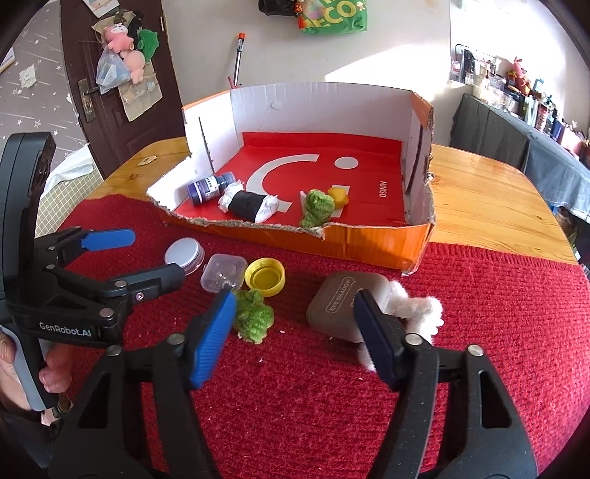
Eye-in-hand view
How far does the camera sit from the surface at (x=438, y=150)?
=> 341 mm
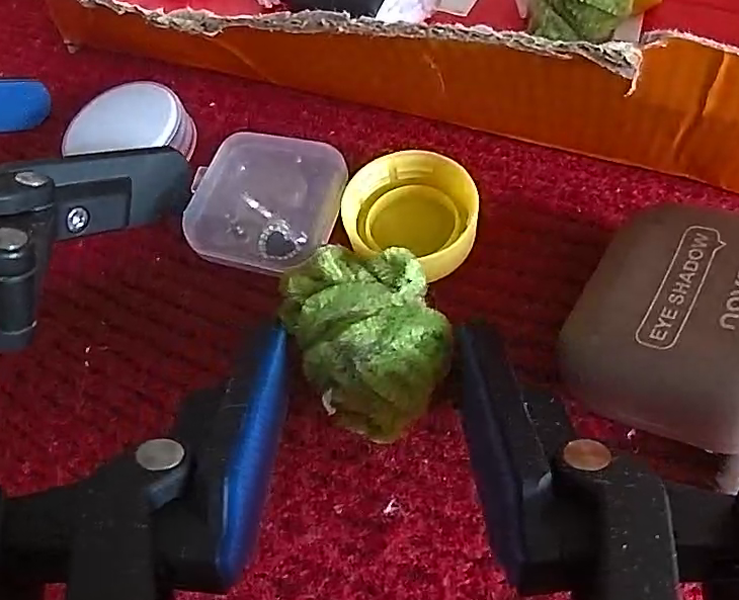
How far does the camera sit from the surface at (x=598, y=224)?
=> 142 mm
